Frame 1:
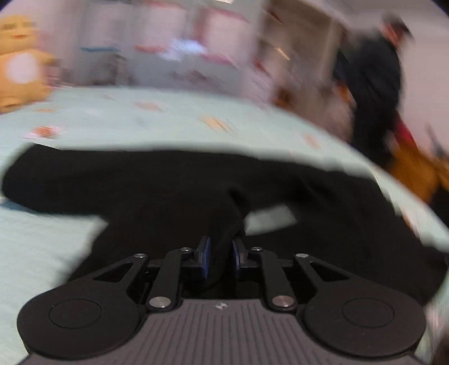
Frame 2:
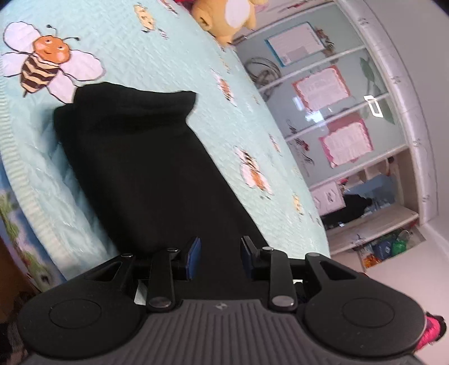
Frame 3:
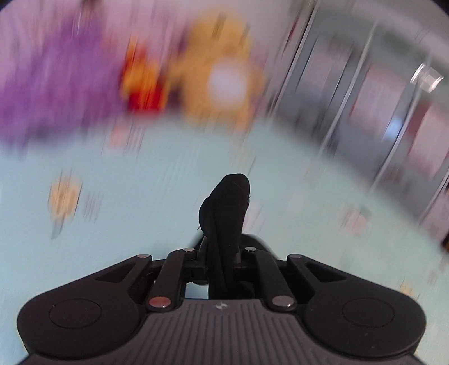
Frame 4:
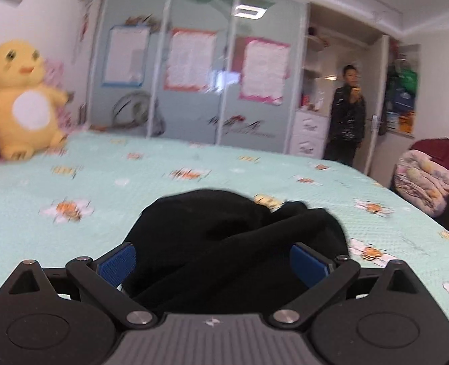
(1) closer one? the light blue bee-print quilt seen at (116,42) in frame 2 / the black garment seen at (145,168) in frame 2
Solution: black garment
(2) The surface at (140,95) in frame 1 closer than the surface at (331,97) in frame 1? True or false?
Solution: true
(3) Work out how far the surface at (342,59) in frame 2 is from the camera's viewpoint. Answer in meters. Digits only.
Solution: 1.78
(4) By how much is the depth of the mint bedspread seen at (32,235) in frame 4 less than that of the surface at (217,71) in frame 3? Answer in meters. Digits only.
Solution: 0.40
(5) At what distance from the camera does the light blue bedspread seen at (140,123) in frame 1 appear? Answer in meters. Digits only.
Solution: 0.57
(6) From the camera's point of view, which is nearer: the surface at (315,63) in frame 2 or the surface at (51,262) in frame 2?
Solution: surface at (51,262) in frame 2
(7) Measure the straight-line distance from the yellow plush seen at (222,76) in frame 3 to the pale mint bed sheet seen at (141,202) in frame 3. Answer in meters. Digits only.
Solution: 0.71
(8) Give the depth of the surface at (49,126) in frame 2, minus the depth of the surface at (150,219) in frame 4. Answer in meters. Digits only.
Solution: -0.17
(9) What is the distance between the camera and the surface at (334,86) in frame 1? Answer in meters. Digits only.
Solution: 2.27
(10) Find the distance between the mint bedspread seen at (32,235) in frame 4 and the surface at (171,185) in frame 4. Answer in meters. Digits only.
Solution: 0.48
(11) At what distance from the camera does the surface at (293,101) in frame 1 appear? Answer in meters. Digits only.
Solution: 2.87
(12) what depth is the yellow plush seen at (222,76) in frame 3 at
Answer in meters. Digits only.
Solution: 0.83
